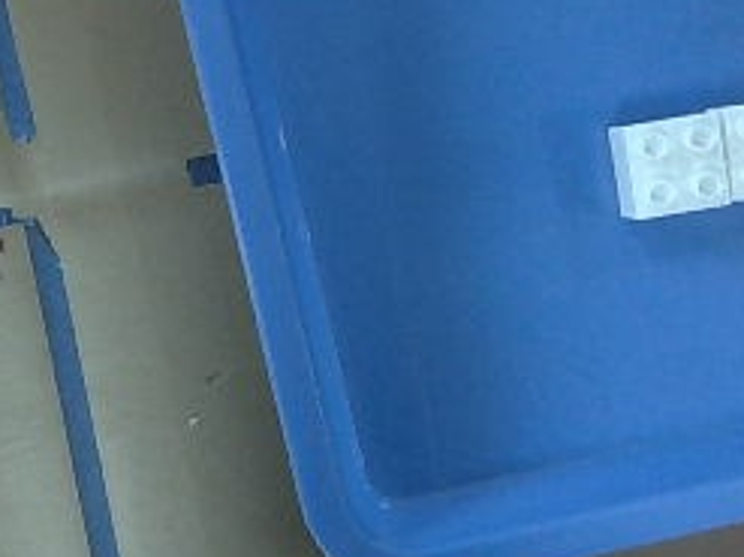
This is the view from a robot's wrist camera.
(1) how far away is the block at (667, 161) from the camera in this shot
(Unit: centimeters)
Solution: Roughly 47.2 centimeters.
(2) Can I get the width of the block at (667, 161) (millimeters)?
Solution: 36 millimeters or so.
